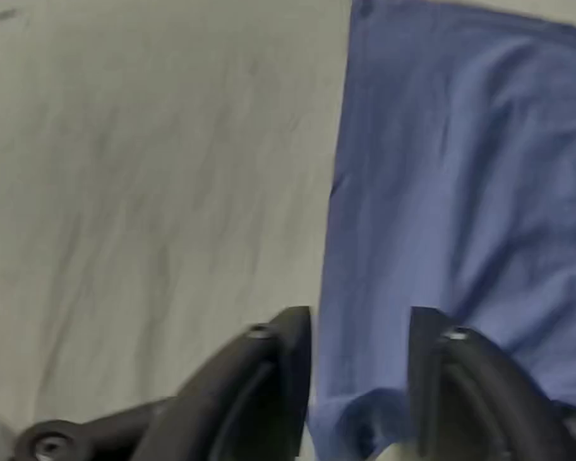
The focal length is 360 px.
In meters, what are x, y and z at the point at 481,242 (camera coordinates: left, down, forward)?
(-0.123, 0.012, 0.211)

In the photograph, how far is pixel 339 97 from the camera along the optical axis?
0.284 m

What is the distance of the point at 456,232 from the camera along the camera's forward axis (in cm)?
21.4

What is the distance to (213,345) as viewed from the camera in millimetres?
200

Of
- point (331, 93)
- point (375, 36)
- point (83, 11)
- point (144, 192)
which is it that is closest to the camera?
point (144, 192)

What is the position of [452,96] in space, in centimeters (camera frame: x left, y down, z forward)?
(-14.3, -11.5, 27.5)

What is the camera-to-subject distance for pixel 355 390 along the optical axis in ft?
0.598

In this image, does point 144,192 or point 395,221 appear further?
point 144,192

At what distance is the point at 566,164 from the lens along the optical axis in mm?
234

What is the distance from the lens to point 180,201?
0.807 ft

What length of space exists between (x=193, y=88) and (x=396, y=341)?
263 mm

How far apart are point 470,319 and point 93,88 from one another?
1.253 ft

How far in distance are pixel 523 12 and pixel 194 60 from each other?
436 millimetres

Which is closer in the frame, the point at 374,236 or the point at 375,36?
the point at 374,236

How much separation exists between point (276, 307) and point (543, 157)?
0.782 ft

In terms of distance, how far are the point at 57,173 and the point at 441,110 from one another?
1.086 feet

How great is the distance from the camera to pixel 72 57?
352mm

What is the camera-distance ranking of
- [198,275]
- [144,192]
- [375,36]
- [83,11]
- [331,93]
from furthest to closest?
[83,11] → [375,36] → [331,93] → [144,192] → [198,275]

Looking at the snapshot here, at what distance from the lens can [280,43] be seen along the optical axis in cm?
32.7

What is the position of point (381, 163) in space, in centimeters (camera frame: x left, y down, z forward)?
(-6.7, -4.8, 24.8)

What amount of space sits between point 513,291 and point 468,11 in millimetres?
354

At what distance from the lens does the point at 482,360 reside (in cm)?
7.3

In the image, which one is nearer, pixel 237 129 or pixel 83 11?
pixel 237 129
